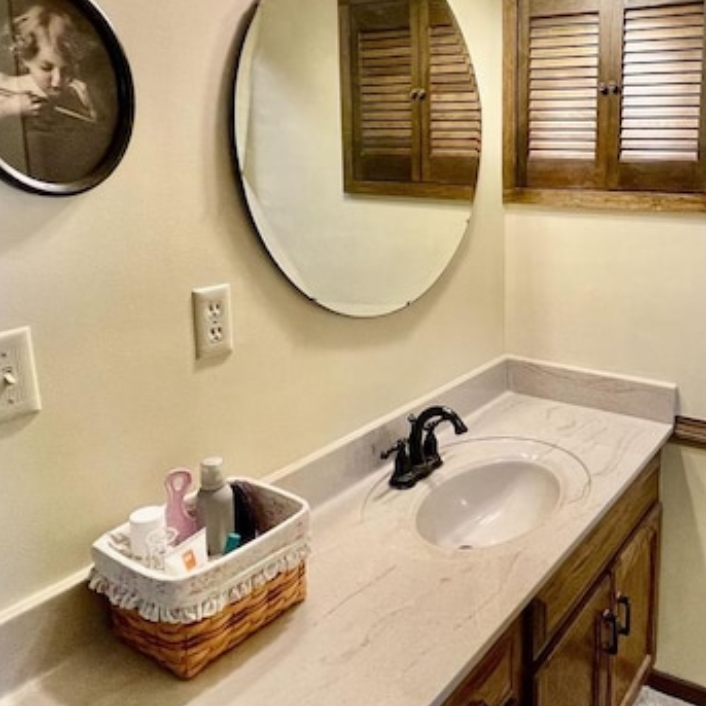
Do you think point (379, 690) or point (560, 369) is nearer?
point (379, 690)

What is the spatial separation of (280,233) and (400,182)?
18.0 inches

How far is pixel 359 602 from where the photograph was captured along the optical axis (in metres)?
1.30

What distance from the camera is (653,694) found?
7.59 feet

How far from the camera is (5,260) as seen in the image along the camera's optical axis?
0.97m

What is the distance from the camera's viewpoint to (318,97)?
4.85 ft

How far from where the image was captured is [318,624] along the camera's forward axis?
1238mm

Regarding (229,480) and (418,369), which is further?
(418,369)

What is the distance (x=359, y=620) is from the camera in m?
1.25

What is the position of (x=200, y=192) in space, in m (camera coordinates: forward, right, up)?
(1.23, -0.25, 0.27)

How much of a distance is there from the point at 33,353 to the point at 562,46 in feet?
5.07

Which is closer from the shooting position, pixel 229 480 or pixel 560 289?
pixel 229 480

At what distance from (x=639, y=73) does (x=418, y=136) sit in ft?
1.87

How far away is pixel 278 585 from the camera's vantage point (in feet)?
4.00

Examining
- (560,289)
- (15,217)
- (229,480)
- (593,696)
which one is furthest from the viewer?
(560,289)

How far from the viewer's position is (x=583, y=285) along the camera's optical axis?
6.93 ft

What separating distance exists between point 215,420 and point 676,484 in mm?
1364

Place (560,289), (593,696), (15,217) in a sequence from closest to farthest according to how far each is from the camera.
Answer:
(15,217)
(593,696)
(560,289)

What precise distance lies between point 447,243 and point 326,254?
18.8 inches

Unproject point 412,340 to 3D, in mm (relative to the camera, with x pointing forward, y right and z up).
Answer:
(1838, 136, 35)

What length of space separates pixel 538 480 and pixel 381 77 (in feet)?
3.24

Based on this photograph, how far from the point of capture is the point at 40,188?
98 centimetres

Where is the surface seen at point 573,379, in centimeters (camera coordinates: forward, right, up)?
(219, 60, -6)
